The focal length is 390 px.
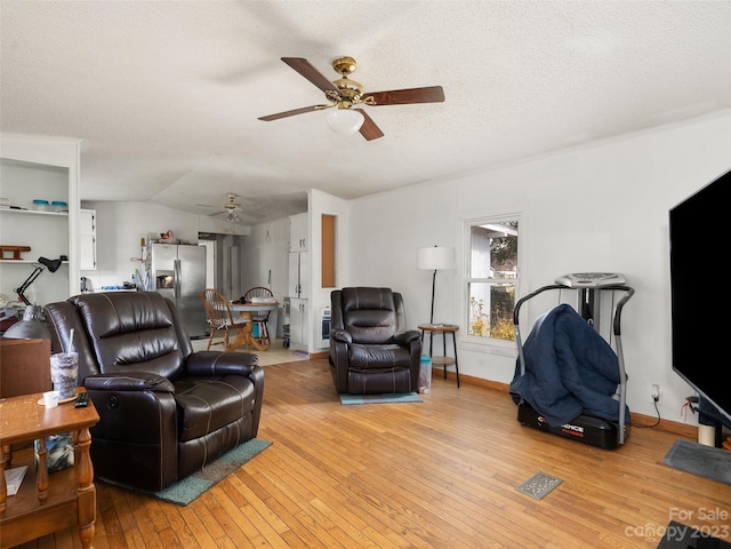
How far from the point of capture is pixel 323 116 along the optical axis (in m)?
3.01

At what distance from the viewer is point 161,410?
2.00 m

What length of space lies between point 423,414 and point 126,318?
2.43 metres

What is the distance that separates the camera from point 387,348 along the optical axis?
3.83 m

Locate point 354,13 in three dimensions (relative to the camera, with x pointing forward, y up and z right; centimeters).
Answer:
(180, 122, -5)

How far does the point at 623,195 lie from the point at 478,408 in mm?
2221

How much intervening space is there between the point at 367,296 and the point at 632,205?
2675 millimetres

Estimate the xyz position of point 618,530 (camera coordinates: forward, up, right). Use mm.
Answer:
(1831, -1213, 1202)

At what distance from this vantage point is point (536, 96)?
257 centimetres

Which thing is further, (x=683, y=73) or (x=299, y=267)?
(x=299, y=267)

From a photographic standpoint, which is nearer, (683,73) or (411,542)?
(411,542)

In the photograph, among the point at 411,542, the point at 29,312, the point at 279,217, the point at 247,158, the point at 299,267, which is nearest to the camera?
the point at 411,542

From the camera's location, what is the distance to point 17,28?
190cm

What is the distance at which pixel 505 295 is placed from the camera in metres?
4.20

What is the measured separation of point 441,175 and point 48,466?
417 centimetres

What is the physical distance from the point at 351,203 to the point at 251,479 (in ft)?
14.6

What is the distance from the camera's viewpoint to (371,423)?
314 centimetres

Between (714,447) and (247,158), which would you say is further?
(247,158)

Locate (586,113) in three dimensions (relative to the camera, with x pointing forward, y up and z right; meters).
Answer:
(2.81, 1.17, 1.61)

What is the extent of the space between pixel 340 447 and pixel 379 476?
460mm

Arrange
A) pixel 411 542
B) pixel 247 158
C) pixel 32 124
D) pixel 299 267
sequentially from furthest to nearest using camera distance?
pixel 299 267 > pixel 247 158 > pixel 32 124 > pixel 411 542

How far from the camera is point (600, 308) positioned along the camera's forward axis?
11.0 ft

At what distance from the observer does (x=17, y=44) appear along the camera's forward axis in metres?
2.03
